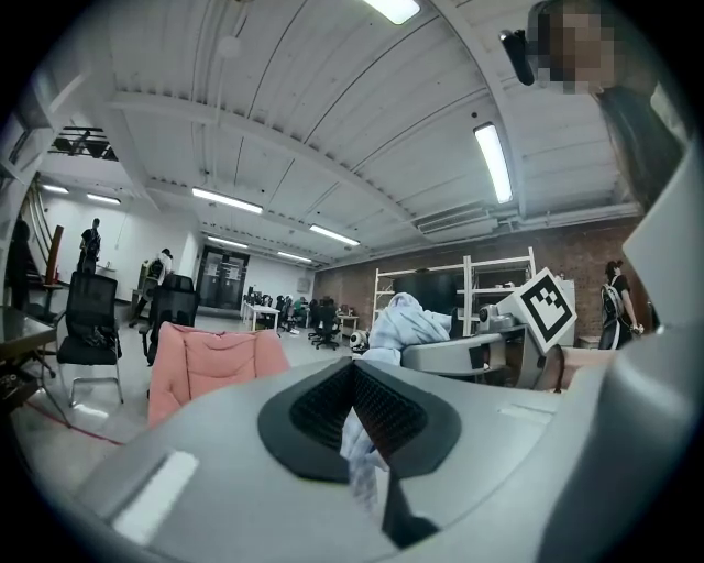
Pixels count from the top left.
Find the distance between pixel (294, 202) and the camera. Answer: 3.17m
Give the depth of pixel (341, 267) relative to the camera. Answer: 5.80m
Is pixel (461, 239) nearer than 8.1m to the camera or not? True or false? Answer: True
